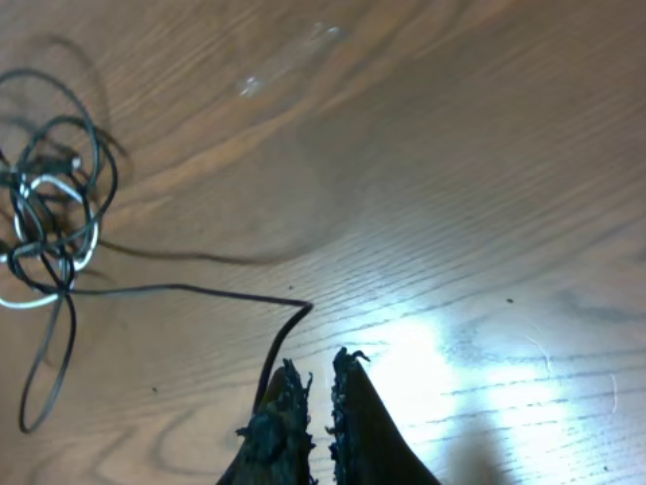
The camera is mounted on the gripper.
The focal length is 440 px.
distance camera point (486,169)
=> 29.3 cm
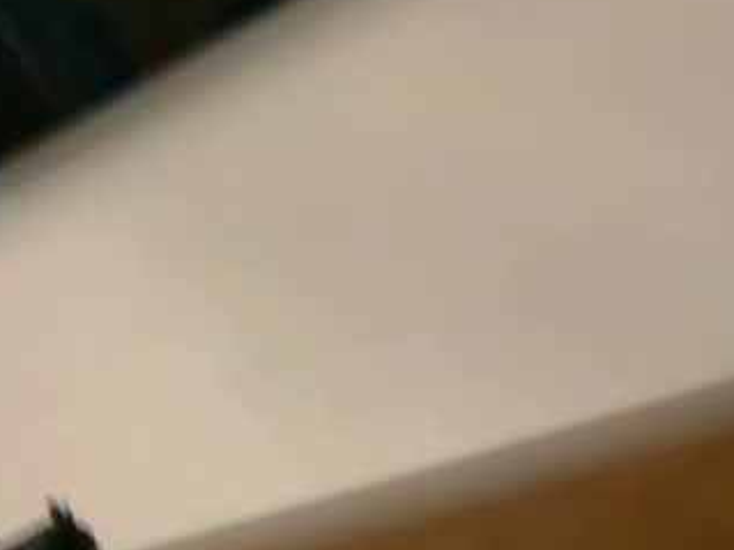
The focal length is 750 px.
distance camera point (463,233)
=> 53.2 cm
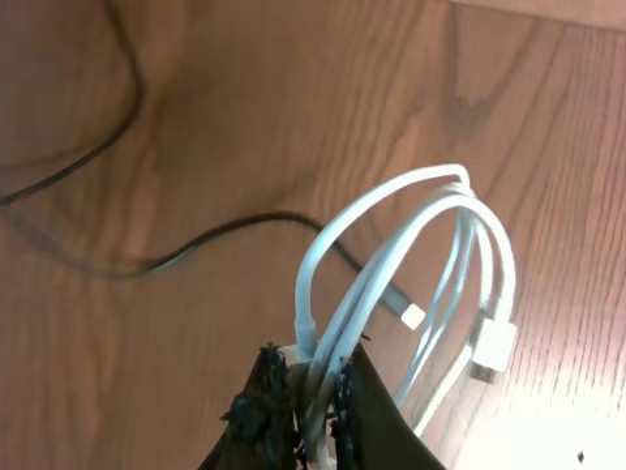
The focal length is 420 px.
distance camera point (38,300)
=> 32.5 cm
